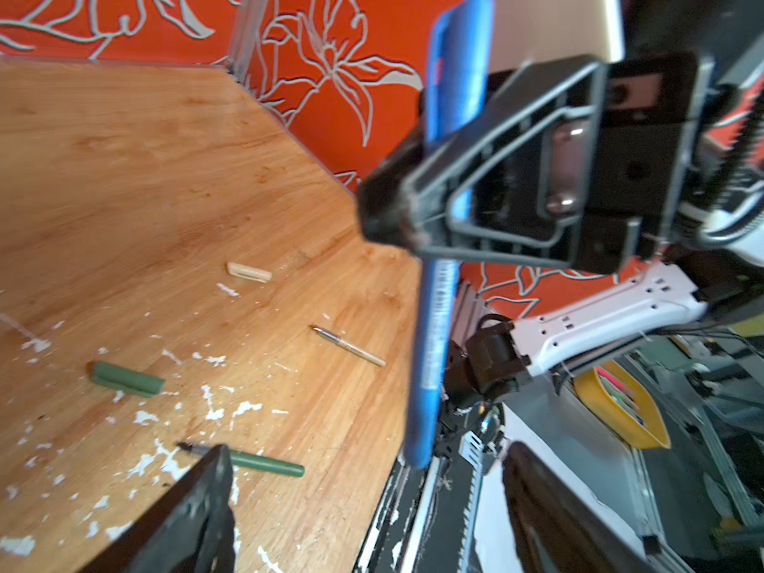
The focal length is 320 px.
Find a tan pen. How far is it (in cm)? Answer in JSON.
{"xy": [323, 333], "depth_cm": 45.3}
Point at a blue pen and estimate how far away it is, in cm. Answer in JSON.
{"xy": [461, 37], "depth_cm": 8.8}
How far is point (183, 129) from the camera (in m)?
0.538
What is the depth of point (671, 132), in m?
0.102
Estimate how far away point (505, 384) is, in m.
0.426
